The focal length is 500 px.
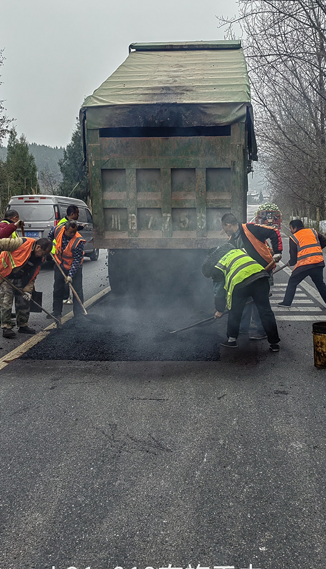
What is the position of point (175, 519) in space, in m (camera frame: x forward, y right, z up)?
(2.45, 0.06, -1.15)

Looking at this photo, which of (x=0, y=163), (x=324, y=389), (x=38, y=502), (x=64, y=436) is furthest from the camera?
(x=0, y=163)

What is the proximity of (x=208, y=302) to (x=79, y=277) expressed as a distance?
1962mm

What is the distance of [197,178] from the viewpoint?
21.3ft

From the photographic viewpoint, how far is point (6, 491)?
273cm

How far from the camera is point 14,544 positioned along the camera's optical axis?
7.52ft

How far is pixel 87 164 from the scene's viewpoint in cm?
672

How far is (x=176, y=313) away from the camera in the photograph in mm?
7003

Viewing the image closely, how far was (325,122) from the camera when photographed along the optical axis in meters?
18.0

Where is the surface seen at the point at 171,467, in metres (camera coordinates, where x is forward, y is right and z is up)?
(2.92, 0.05, -1.07)

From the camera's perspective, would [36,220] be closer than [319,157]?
Yes

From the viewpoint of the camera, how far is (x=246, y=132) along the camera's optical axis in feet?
21.9

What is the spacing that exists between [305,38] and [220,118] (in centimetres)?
726

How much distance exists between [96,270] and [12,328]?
19.9ft

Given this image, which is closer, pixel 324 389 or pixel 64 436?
pixel 64 436

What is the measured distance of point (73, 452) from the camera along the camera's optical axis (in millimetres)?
3140

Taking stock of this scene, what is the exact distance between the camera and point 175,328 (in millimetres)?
6172

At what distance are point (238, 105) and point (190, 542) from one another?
5276 mm

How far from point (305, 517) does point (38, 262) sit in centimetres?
469

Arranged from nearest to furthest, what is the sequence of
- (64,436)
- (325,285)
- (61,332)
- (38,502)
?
(38,502) → (64,436) → (61,332) → (325,285)

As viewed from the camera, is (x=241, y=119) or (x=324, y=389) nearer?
(x=324, y=389)

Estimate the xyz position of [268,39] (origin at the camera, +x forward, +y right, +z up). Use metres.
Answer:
(13.28, 2.82, 6.54)

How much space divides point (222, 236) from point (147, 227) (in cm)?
101
